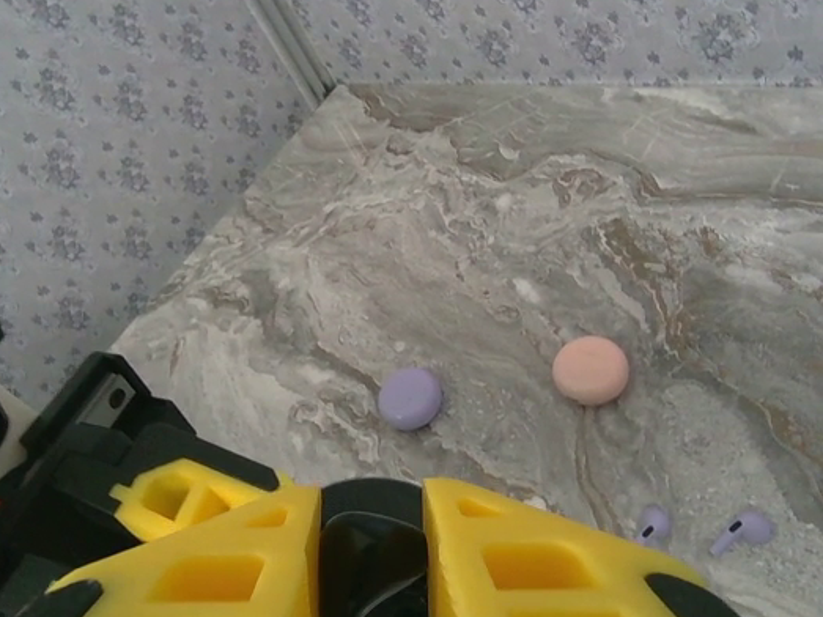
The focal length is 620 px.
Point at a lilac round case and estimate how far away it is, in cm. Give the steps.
Position in the image: (411, 397)
Endpoints: (387, 421), (433, 375)
Apparent span = sqrt((433 - 387)^2 + (421 - 375)^2) = 65 px
True span ≈ 4.9 cm
Distance = focal length * true span / apparent span = 620 * 4.9 / 65 = 46.7 cm
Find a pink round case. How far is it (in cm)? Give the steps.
Position in the image: (590, 370)
Endpoints: (553, 371), (628, 371)
Apparent span = 628 - 553 = 75 px
True span ≈ 4.8 cm
Distance = focal length * true span / apparent span = 620 * 4.8 / 75 = 39.7 cm
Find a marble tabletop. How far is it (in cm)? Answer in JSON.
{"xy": [488, 214], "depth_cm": 57.2}
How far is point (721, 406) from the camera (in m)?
0.38
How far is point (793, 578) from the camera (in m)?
0.31
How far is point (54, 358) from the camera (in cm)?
73.6
